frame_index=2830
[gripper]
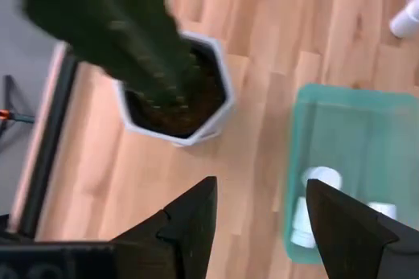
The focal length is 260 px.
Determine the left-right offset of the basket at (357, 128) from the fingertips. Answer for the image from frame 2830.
right by 18.6 cm

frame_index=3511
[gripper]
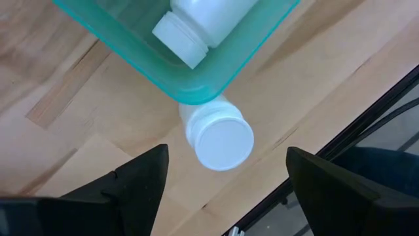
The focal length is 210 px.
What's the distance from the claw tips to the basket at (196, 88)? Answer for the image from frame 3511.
~4.7 cm

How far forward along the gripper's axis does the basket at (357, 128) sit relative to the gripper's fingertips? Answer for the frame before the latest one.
~33.4 cm

